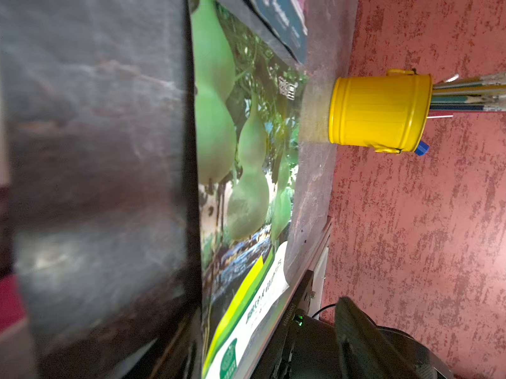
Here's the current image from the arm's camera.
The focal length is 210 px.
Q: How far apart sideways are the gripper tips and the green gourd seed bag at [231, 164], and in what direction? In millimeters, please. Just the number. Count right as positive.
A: -18
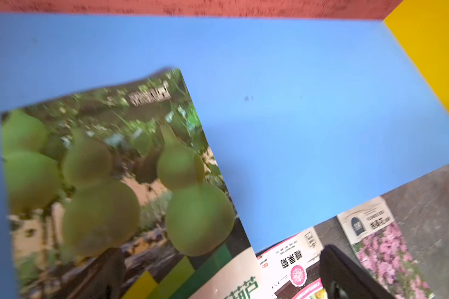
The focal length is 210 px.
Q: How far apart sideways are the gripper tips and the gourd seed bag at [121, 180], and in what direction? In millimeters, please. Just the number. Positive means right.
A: -60
